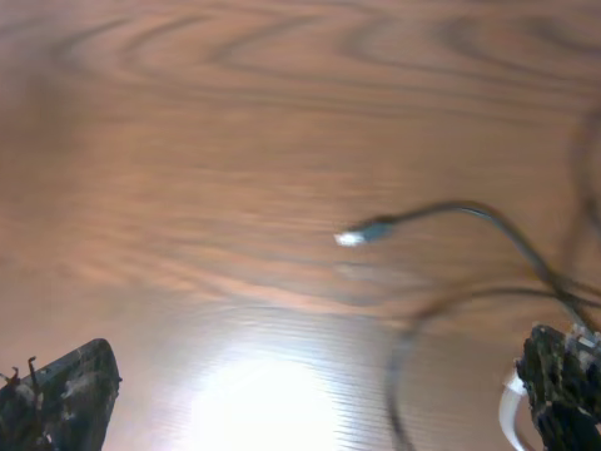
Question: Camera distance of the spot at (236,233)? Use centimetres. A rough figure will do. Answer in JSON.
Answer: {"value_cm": 41}

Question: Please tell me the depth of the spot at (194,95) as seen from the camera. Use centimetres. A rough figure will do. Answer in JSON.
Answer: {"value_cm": 42}

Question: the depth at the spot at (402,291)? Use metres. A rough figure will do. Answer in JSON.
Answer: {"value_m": 0.37}

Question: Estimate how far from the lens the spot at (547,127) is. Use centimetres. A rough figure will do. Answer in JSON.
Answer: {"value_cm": 35}

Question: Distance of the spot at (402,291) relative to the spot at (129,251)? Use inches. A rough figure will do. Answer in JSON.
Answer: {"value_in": 11}

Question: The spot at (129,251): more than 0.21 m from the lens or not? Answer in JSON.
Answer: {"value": true}

